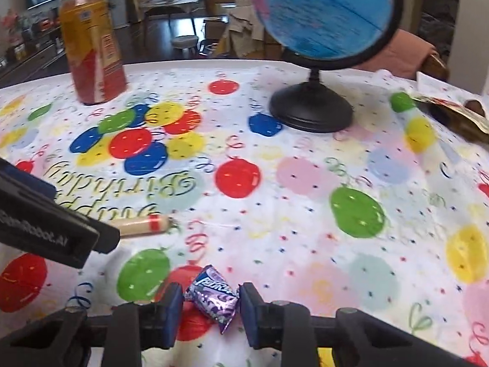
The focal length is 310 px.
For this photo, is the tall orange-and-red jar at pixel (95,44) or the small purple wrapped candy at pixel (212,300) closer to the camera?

the small purple wrapped candy

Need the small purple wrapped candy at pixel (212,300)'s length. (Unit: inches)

1.1 inches

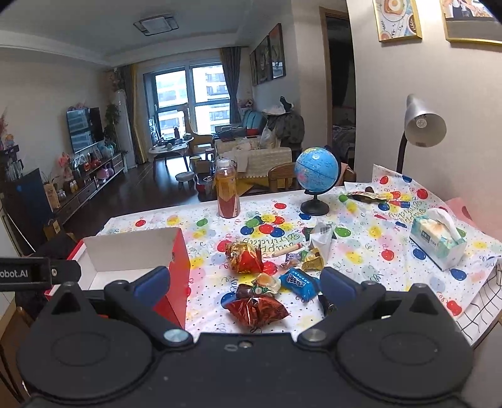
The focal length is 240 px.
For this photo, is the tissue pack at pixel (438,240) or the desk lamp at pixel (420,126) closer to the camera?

the tissue pack

